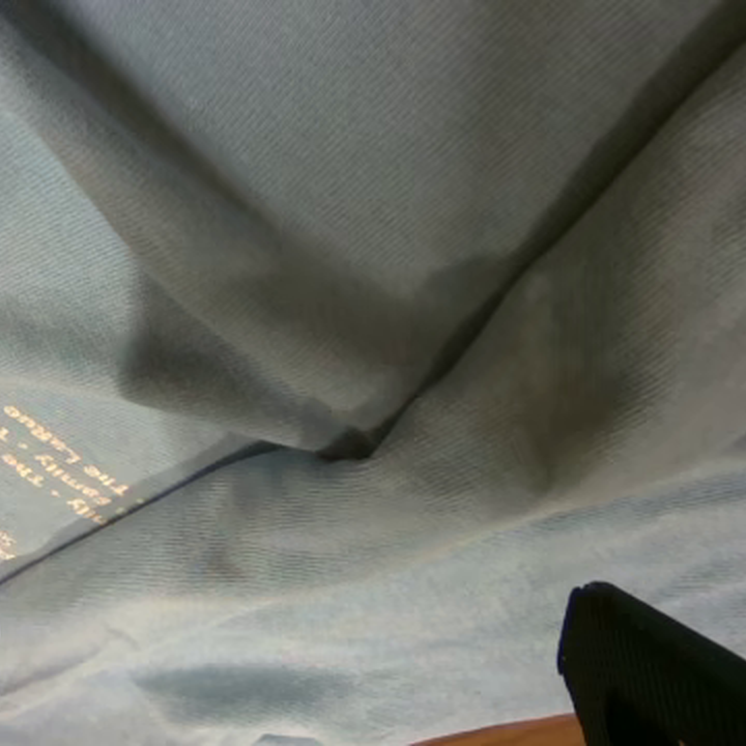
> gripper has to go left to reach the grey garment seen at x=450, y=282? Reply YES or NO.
NO
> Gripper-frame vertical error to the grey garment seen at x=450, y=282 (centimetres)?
Up by 3.8 centimetres.
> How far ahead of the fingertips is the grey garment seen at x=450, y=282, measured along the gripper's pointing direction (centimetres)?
Approximately 3.7 centimetres.
